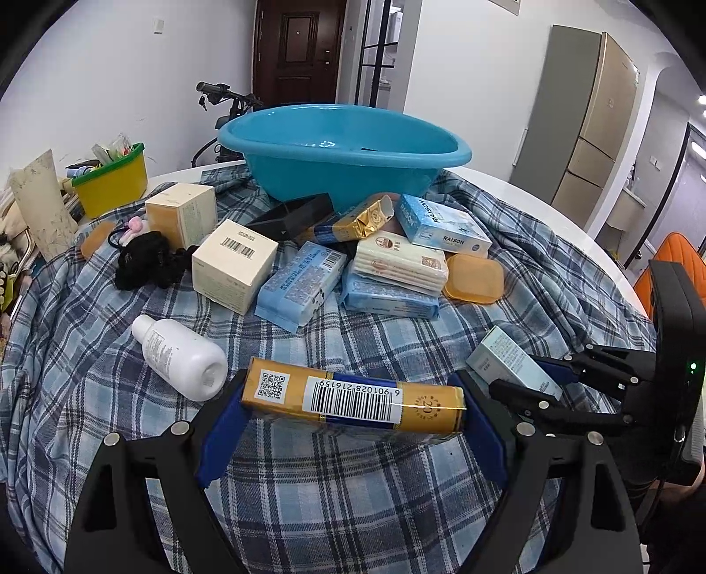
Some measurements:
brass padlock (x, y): No brass padlock visible
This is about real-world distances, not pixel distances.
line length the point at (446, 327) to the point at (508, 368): 0.07 m
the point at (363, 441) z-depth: 0.15 m
